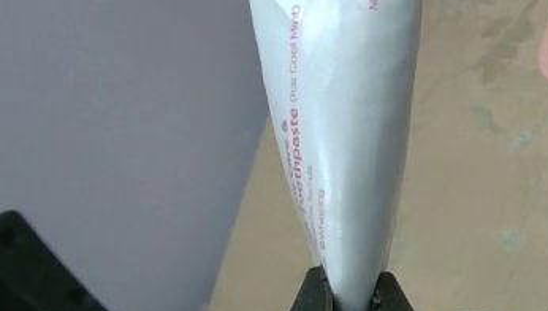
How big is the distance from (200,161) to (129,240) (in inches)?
4.18

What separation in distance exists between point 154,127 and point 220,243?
15.1 cm

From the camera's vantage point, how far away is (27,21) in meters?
0.635

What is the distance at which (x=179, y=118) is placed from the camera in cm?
72.6

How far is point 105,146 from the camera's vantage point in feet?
2.268

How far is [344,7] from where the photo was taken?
0.124 meters

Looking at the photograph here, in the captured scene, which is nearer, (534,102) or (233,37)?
(534,102)

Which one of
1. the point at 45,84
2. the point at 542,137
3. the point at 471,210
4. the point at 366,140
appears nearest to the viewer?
the point at 366,140

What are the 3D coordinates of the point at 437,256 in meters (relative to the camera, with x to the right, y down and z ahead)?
(0.122, 0.074, 0.505)

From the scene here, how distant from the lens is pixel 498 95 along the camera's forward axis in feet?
1.616

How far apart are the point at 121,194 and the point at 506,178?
0.393 m

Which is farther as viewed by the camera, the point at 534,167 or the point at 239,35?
the point at 239,35

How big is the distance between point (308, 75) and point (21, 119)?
0.568m

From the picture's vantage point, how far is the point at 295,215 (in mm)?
655

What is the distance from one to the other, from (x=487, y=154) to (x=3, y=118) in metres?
0.421

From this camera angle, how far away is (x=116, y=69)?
68.4 cm

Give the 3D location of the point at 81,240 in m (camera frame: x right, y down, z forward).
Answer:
(-0.181, 0.080, 0.695)

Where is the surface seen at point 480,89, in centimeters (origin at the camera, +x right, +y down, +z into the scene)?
(15.8, -5.0, 51.0)

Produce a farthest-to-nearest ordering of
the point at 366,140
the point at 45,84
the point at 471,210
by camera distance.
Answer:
the point at 45,84 → the point at 471,210 → the point at 366,140

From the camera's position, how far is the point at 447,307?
0.487 m

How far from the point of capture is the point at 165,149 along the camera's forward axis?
724 mm

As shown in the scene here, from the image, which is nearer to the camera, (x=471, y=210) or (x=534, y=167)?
(x=534, y=167)

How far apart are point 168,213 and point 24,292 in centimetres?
48.8
